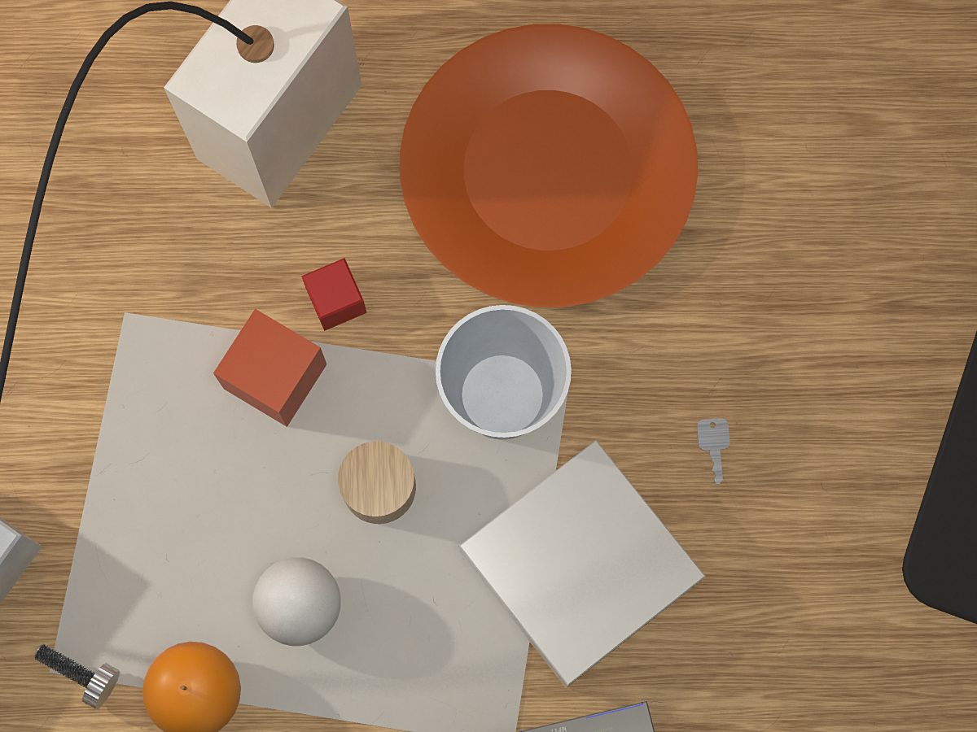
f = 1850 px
* **measured depth of the bolt at x=81, y=675:** 1.19 metres
* **lens-to-spot at x=400, y=443 distance:** 1.24 metres
* **distance from camera to the ball at x=296, y=601:** 1.16 metres
* **depth of the key at x=714, y=442:** 1.24 metres
* **the spot at x=155, y=209 camera distance:** 1.28 metres
